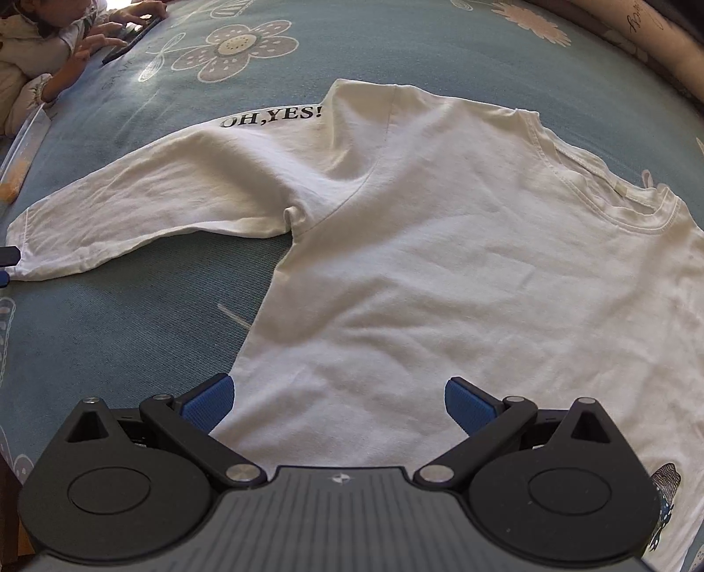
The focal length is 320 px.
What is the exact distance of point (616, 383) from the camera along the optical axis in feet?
0.528

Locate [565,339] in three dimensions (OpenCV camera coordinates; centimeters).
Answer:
(14.6, 2.4, 17.5)

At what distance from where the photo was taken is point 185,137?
0.800 feet

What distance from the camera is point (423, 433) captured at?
0.166m

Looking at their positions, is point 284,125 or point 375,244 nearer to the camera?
point 375,244

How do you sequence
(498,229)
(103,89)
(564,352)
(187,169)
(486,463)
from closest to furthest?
1. (486,463)
2. (564,352)
3. (498,229)
4. (187,169)
5. (103,89)

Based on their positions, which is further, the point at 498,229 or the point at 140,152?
the point at 140,152

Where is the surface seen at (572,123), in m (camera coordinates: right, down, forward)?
(0.241, -0.185, 0.237)

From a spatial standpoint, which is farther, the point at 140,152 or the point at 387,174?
the point at 140,152

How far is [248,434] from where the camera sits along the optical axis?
17.0cm

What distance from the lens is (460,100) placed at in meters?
0.238

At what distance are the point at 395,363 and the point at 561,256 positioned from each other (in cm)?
14.5

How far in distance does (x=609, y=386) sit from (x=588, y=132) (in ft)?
0.844

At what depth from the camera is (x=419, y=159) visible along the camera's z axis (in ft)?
0.721

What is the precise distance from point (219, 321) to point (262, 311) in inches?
1.21

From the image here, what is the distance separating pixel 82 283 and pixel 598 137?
516 mm

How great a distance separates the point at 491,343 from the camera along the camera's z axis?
0.587ft

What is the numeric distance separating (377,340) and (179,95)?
0.339 metres

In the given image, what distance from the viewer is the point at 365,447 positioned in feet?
0.544

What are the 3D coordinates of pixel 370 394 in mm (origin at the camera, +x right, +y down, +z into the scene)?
(17, 51, 176)

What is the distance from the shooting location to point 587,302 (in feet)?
0.594

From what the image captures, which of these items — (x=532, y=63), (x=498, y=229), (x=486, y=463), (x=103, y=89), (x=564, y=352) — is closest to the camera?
(x=486, y=463)

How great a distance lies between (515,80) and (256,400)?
0.386 metres
